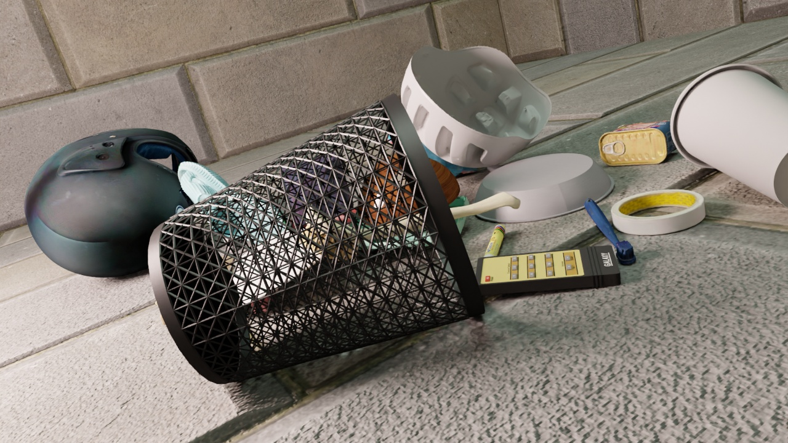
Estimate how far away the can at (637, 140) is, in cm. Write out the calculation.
Edge pixels: (599, 150), (674, 144)
Real size across the line of sight ≈ 11.4 cm
Size in pixels = √((674 − 599)² + (150 − 144)²) = 75 px
Focal length ≈ 560 px
Distance from the camera = focal length × real size / size in pixels = 560 × 11.4 / 75 = 85.1 cm
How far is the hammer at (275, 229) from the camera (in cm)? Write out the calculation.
Edge pixels: (213, 225), (357, 233)
Real size across the line of sight ≈ 25.2 cm
Size in pixels = √((357 − 213)² + (233 − 225)²) = 144 px
Distance from the camera = focal length × real size / size in pixels = 560 × 25.2 / 144 = 98.0 cm
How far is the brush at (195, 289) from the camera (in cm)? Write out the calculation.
Edge pixels: (152, 284), (242, 284)
Real size across the line of sight ≈ 12.1 cm
Size in pixels = 242 − 152 = 90 px
Distance from the camera = focal length × real size / size in pixels = 560 × 12.1 / 90 = 75.3 cm
